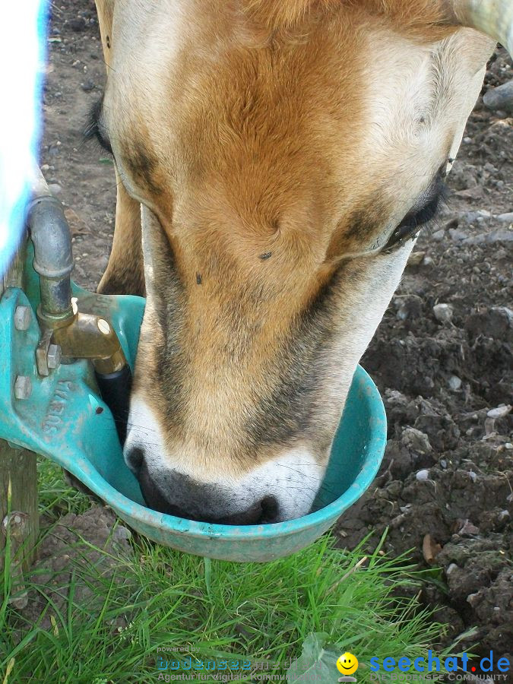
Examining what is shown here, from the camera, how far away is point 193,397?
6.17 ft

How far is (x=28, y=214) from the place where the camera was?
1.78 metres

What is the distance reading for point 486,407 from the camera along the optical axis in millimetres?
3342

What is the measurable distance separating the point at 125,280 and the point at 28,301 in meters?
1.37

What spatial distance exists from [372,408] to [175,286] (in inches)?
25.5

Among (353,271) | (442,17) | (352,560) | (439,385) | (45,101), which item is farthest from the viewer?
(45,101)

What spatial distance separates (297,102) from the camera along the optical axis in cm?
165

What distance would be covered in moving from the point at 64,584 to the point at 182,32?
4.86ft

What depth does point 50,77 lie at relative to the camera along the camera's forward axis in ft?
18.2

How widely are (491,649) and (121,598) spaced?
3.73ft

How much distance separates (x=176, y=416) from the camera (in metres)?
1.91

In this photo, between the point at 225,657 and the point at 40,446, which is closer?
the point at 40,446

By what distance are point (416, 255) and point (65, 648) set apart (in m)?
2.66

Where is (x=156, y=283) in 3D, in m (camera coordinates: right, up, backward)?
(-0.25, 0.15, -2.08)

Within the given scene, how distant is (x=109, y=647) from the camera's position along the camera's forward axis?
7.23ft

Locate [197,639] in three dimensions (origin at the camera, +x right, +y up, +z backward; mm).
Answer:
(-160, -804, -2250)

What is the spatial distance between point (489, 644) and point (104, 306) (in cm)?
155

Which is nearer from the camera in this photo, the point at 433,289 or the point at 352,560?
the point at 352,560

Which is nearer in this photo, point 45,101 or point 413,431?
point 413,431

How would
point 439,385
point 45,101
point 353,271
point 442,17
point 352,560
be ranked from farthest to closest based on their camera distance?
point 45,101 → point 439,385 → point 352,560 → point 353,271 → point 442,17

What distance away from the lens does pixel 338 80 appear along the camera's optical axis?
1657 mm

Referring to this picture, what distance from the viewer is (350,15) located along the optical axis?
1660 mm

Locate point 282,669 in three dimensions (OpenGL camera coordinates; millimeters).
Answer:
(70, -887, -2252)
